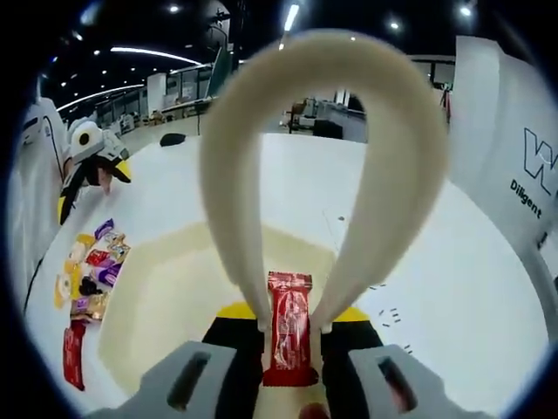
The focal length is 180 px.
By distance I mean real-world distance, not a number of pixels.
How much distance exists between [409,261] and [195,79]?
646.4 centimetres

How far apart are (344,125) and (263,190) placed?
2.385 meters

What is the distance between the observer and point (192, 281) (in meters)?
0.144

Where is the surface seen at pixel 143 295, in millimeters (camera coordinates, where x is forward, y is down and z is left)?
(120, 73, 136)

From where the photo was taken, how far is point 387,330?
123 millimetres

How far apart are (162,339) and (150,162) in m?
0.444

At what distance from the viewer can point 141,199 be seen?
0.788ft

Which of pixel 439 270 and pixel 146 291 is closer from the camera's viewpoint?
pixel 146 291

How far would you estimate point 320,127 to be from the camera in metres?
2.399

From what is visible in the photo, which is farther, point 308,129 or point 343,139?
point 308,129

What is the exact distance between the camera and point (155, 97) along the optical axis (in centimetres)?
385.6

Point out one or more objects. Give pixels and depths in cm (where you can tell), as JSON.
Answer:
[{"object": "shallow cream tray", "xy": [166, 288], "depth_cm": 13.3}, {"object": "red wrapped bar", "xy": [289, 335]}]

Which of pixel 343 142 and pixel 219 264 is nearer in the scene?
pixel 219 264

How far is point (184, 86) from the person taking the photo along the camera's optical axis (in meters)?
3.997

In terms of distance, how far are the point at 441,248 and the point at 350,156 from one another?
0.354 m

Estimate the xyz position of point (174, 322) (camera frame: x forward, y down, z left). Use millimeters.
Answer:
(112, 87, 94)

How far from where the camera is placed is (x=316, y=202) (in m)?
0.274

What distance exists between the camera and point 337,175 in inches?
14.38
